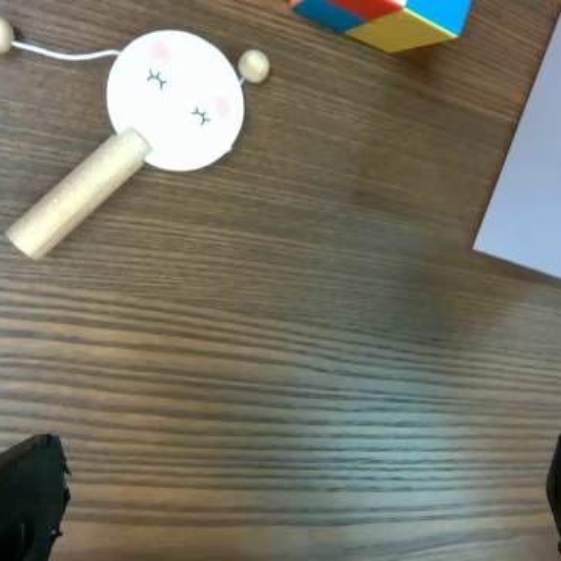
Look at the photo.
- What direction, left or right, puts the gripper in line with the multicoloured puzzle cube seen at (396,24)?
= right
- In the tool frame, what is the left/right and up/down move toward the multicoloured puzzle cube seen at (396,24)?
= Right by 3.2 cm, up by 7.6 cm.
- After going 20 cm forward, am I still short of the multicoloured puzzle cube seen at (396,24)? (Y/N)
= N.
